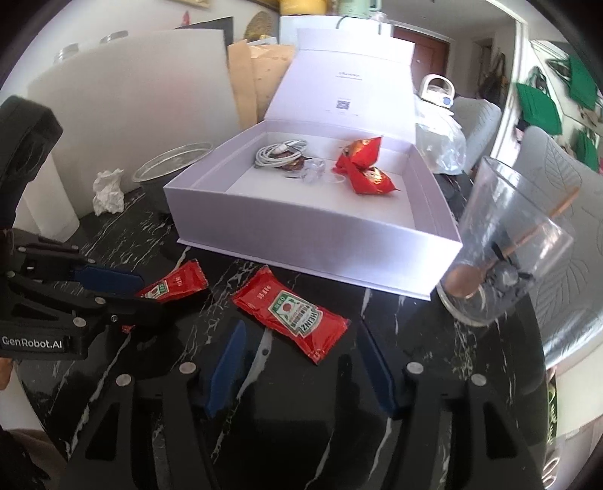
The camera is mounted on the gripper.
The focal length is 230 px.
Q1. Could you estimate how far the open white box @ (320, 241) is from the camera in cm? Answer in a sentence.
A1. The depth is 15.4 cm.

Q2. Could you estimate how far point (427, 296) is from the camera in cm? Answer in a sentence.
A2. The depth is 16.4 cm.

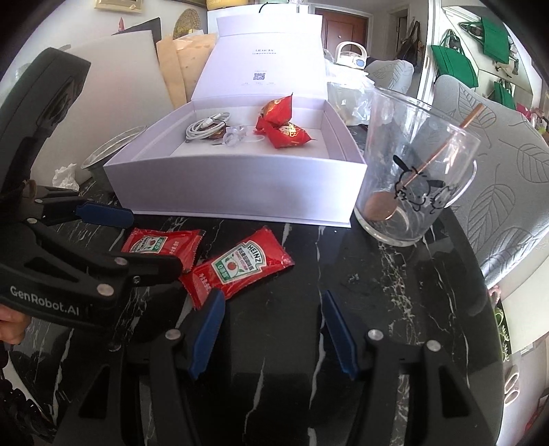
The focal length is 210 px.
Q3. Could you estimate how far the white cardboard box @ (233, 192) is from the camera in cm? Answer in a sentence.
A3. The depth is 15.6 cm.

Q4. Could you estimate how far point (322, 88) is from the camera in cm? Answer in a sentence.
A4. The depth is 27.2 cm.

